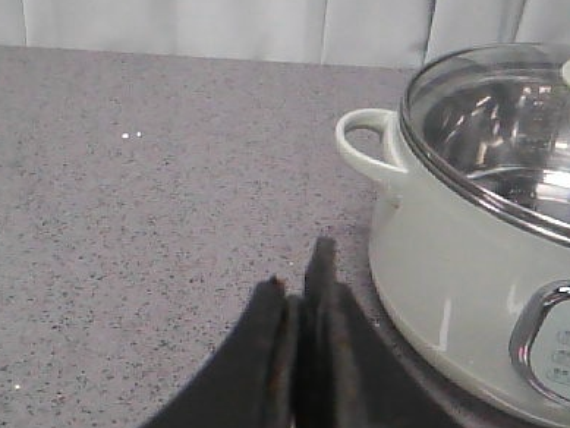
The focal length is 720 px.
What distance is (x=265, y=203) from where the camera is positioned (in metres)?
0.563

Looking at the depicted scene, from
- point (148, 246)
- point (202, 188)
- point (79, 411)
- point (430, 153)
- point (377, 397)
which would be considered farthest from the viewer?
point (202, 188)

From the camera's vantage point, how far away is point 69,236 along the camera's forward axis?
1.690 feet

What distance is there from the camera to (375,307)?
1.556 ft

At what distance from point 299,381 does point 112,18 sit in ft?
2.326

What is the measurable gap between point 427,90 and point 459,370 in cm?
16.7

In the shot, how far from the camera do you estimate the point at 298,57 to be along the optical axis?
0.788 m

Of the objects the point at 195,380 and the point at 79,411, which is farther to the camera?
the point at 79,411

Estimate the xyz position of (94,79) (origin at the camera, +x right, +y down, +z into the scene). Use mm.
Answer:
(-190, -134, 721)

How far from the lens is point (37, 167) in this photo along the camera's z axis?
584 millimetres

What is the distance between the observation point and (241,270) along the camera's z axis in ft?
1.624

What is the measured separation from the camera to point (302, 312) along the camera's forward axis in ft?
0.410

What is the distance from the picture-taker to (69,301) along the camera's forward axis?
46.2cm

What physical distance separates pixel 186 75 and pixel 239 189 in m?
0.217

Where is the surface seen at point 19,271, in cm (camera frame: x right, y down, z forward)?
(-17.3, 3.7, 48.3)

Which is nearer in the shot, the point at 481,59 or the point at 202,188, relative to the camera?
the point at 481,59

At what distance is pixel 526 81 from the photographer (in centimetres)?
48.8

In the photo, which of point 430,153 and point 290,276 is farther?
point 290,276

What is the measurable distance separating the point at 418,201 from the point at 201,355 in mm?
158

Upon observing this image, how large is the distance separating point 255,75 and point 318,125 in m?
0.121

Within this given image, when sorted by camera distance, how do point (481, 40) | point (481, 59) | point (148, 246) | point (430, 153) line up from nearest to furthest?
point (430, 153) < point (481, 59) < point (148, 246) < point (481, 40)

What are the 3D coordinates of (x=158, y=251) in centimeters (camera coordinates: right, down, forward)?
(-8.8, 2.6, 50.7)

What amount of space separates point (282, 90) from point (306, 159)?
5.40 inches
